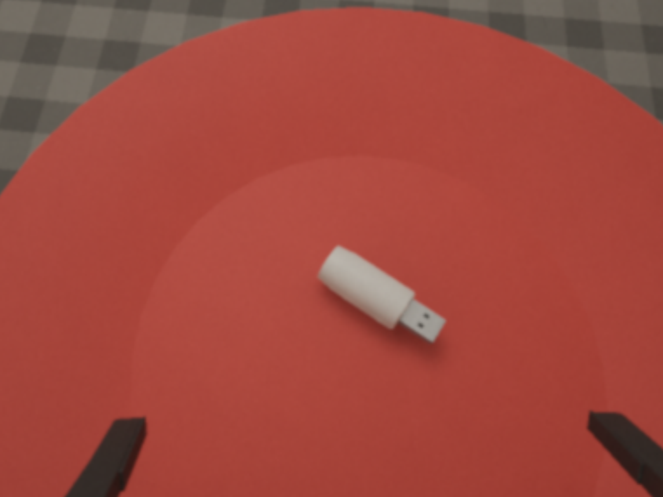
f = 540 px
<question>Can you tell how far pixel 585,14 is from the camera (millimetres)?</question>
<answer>233</answer>
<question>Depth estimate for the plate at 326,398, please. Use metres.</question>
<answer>0.169</answer>
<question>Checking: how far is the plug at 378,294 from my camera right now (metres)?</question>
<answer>0.168</answer>
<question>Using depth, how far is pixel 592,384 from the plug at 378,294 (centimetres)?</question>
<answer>7.3</answer>
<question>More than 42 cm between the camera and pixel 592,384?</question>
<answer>No</answer>
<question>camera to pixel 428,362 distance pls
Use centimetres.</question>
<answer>17.5</answer>
